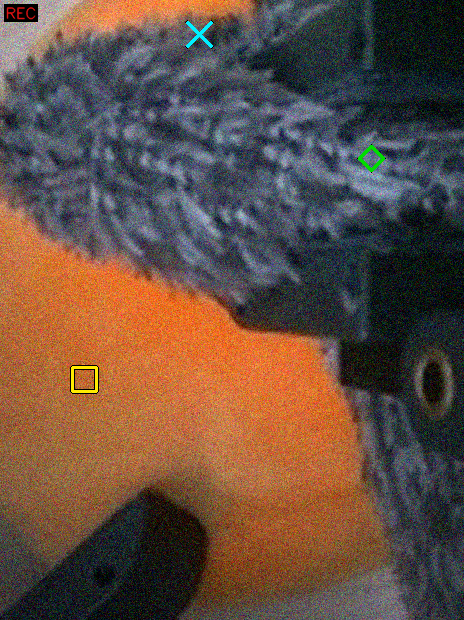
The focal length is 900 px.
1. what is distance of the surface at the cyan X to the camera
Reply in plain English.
Approximately 10.2 cm.
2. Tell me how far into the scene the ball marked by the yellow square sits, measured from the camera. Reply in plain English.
Its depth is about 13.7 cm.
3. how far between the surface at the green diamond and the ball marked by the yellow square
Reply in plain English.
approx 7.0 cm
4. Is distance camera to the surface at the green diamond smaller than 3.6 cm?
no
